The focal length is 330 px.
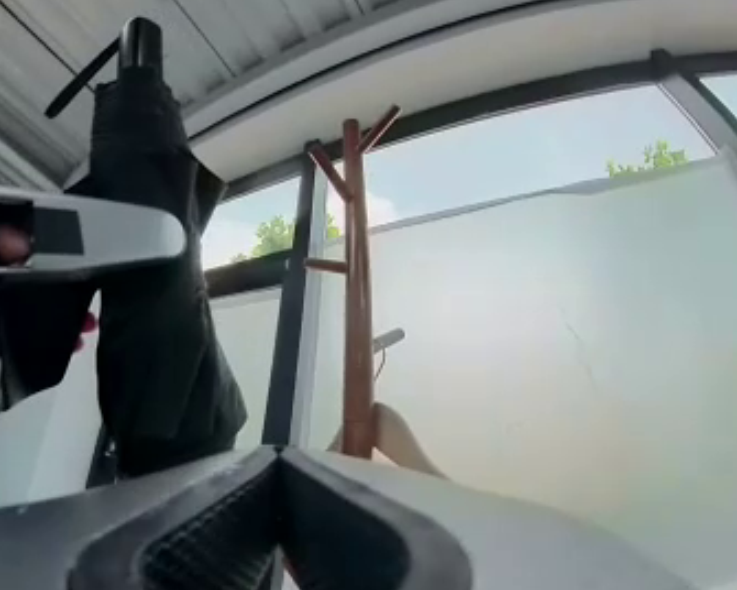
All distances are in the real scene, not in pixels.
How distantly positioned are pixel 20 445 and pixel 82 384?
0.401 meters

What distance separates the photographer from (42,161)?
1.589 m

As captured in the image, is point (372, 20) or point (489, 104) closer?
point (372, 20)

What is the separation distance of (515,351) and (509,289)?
7.13 inches

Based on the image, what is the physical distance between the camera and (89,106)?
134.3 centimetres

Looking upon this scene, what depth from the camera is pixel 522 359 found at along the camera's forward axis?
0.882 metres

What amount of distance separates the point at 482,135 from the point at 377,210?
54.3 centimetres

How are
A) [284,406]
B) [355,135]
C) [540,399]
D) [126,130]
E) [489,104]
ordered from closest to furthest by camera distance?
[126,130] < [355,135] < [540,399] < [284,406] < [489,104]

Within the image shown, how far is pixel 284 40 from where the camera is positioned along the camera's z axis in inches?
50.98

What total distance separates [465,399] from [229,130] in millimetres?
1485

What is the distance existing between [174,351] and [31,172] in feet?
8.034

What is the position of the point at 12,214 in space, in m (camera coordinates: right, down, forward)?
(-0.126, -0.030, 0.074)

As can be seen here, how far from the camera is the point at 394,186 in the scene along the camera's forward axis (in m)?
1.341

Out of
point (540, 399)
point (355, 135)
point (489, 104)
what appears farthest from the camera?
point (489, 104)

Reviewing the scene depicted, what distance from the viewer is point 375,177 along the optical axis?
1.402 metres

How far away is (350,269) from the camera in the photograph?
1.263 feet

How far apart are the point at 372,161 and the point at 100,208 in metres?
1.466

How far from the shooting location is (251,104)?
138.1 cm

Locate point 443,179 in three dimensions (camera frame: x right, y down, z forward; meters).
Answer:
(0.298, -0.439, 1.272)

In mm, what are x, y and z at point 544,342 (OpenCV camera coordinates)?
(473, 124, 883)

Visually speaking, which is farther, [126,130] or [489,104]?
[489,104]

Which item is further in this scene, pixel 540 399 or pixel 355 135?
pixel 540 399

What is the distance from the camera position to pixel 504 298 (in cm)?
96.9
